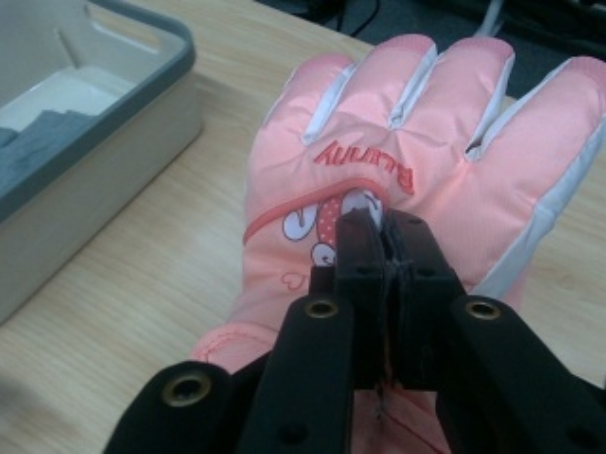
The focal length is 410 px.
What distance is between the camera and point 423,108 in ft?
0.473

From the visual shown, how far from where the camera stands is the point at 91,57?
1.386ft

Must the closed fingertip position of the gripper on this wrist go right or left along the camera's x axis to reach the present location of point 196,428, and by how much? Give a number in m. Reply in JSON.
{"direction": "left", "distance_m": 0.031}

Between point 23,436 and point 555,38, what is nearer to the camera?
point 23,436

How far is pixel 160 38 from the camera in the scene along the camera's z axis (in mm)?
349

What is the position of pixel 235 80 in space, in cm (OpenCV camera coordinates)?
(-6.8, -15.1, 42.9)

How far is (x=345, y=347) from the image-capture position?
2.46 inches

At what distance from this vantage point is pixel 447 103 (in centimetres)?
14.1

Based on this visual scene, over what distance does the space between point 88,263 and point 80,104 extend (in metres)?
0.177

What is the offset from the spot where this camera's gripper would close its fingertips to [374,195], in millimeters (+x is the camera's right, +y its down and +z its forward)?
(4, -16, 14)

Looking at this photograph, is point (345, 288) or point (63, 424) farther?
point (63, 424)

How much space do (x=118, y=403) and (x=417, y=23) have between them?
64.97 inches

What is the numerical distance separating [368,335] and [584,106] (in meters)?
0.098

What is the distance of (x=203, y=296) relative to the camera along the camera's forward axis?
29.9 cm

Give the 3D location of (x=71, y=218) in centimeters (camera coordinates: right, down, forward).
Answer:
(-15.8, -0.6, 29.4)

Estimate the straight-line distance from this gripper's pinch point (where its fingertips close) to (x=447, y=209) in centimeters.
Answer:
2.9

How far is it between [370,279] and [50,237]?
27.5cm

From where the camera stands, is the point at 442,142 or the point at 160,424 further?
the point at 442,142

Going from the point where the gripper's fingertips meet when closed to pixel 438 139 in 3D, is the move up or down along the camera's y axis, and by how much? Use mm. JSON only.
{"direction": "up", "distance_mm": 36}

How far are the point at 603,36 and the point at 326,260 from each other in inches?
74.12

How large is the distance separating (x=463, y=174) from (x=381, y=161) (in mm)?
25

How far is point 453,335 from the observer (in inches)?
2.61

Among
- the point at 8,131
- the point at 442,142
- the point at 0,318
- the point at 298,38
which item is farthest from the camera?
the point at 298,38

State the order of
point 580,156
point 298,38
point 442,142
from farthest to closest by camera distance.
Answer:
point 298,38
point 442,142
point 580,156

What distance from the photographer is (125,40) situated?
0.375 m

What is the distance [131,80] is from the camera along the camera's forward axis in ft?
1.360

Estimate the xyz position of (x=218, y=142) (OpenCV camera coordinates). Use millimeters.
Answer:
(-75, -77, 381)
